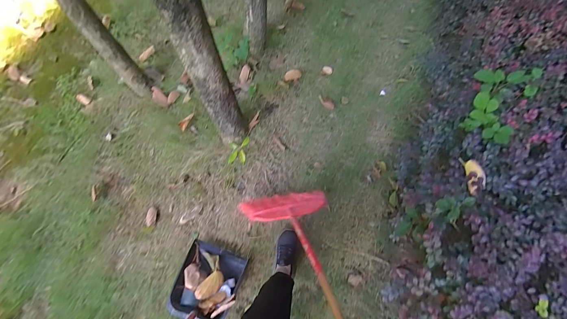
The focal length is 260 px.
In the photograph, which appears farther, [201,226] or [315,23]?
[315,23]

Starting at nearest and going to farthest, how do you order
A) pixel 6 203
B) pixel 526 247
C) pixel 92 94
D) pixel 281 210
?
pixel 526 247
pixel 281 210
pixel 6 203
pixel 92 94

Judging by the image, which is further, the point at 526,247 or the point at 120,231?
the point at 120,231

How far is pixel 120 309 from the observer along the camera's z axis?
1.04 metres

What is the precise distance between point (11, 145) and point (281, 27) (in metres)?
1.60

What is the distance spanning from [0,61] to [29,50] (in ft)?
0.50

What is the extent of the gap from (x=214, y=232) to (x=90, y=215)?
547 mm

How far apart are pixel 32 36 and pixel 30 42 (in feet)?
0.17

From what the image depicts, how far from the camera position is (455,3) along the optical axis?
154.7cm

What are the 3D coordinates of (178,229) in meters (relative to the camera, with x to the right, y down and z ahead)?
(-0.467, 0.313, 1.144)

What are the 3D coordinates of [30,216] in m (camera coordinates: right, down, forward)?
(-1.124, 0.252, 1.142)

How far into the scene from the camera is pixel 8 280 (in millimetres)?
1050

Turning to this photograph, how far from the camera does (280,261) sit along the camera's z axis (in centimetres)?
107.1

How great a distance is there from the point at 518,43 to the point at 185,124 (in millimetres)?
1769

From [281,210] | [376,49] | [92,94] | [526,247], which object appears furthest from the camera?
[376,49]

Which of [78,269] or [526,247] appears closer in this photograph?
[526,247]

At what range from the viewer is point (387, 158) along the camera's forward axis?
1.39 m

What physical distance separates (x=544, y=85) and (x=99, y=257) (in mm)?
2208

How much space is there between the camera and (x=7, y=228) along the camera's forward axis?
1101 mm

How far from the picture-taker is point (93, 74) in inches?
57.68

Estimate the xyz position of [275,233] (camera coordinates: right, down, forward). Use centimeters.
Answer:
(-3.7, 34.0, 118.5)

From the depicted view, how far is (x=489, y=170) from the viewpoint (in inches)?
38.14

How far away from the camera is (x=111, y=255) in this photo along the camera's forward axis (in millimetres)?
1114
